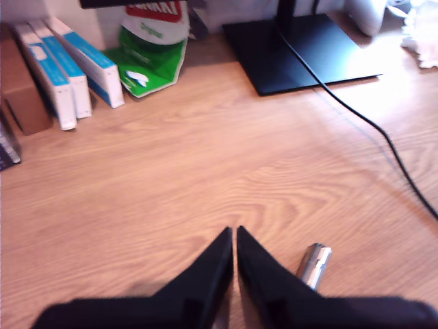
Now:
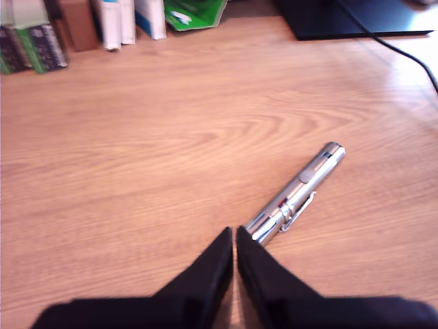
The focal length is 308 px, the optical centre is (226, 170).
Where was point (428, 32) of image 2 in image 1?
[377, 75]
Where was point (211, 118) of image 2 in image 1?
[195, 216]
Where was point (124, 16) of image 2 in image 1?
[78, 93]
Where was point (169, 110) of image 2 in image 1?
[150, 211]
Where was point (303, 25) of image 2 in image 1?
[263, 78]
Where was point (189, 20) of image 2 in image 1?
[146, 80]
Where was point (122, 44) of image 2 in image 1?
[77, 120]
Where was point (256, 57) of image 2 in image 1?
[224, 124]
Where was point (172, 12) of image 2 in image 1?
[127, 73]
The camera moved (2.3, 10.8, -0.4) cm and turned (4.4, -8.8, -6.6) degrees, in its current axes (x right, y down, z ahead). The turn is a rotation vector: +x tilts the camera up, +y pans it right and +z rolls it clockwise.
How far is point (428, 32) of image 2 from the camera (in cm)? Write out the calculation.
Same point in image 1: (377, 75)
Lens distortion: small
Corrected for the turn = (377, 75) rotated by (-4.4, 8.8, 6.6) degrees = (447, 115)
Parallax in y = 115 - 32 = 83 px
Pixels from centre = 115 - 170 = -55 px
Depth = (focal length * move down - pixels from centre * move ahead) / parallax = (308 * 10.8 - (-55) * (-0.4)) / 83 = (3326.4 - 22) / 83 = 3304.4 / 83 = 39.8 cm
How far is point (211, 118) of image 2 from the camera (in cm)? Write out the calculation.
Same point in image 1: (195, 216)
Lens distortion: small
Corrected for the turn = (195, 216) rotated by (-4.4, 8.8, 6.6) degrees = (236, 239)
Parallax in y = 239 - 118 = 121 px
Pixels from centre = 239 - 170 = 69 px
Depth = (focal length * move down - pixels from centre * move ahead) / parallax = (308 * 10.8 - 69 * (-0.4)) / 121 = (3326.4 - (-27.6)) / 121 = 3354 / 121 = 27.7 cm
